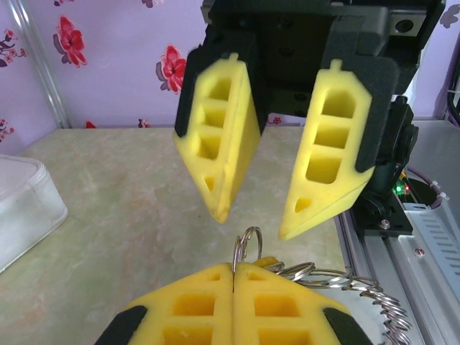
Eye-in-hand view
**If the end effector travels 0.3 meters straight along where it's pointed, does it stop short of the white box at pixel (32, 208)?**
nope

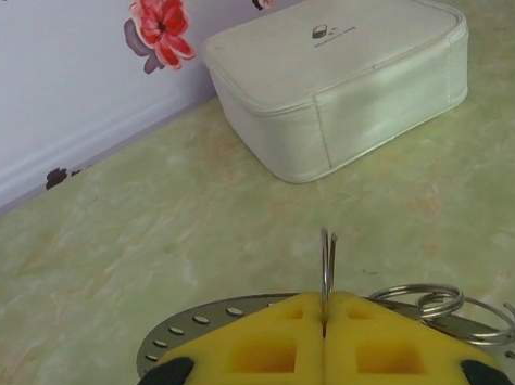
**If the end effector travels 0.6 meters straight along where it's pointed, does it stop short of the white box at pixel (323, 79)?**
nope

